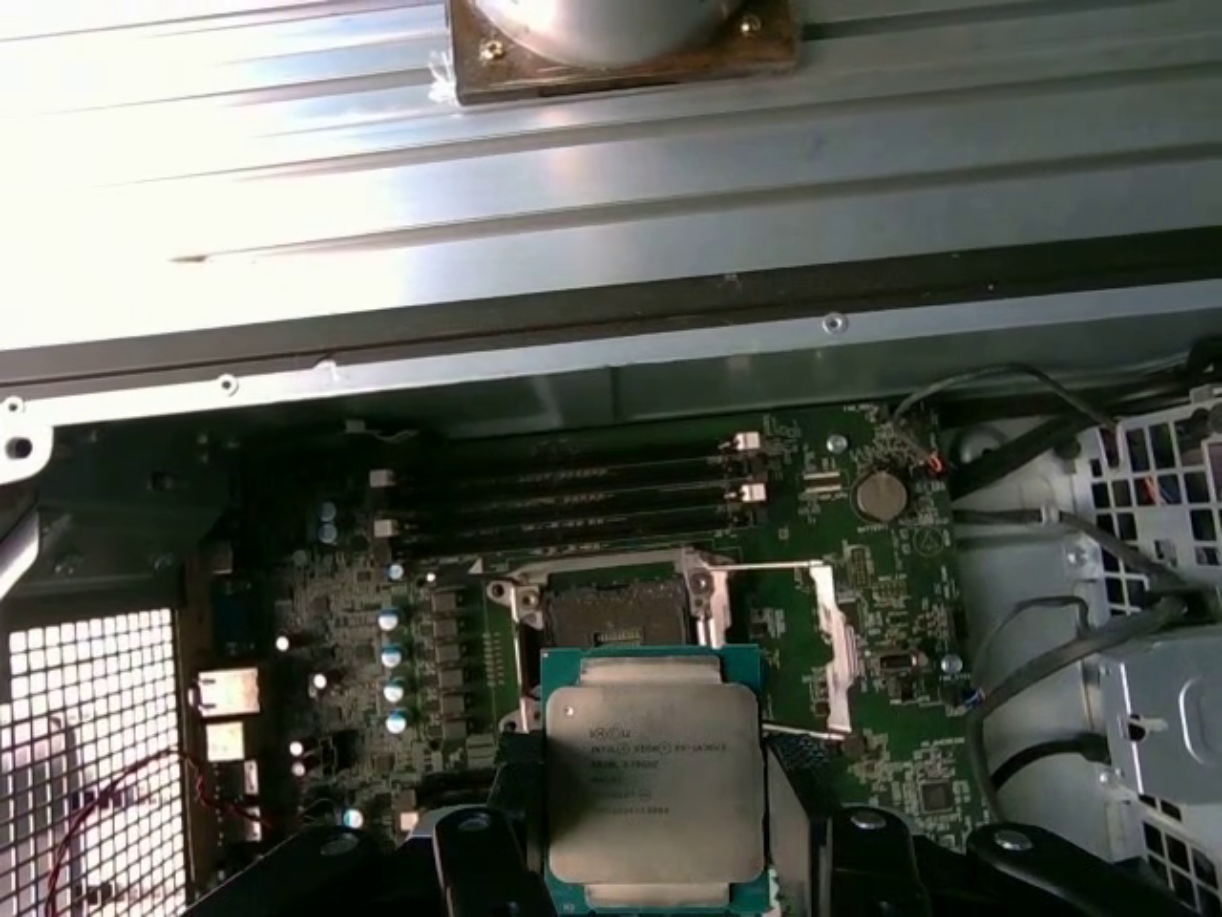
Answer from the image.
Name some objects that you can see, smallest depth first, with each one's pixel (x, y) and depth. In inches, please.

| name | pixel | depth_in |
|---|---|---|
| metal cpu socket | [655, 791] | 5.7 |
| black cable | [1123, 551] | 11.6 |
| black cable | [1093, 747] | 12.1 |
| green motherboard | [430, 575] | 12.3 |
| black ram slot | [642, 476] | 12.4 |
| black ram slot | [661, 453] | 12.4 |

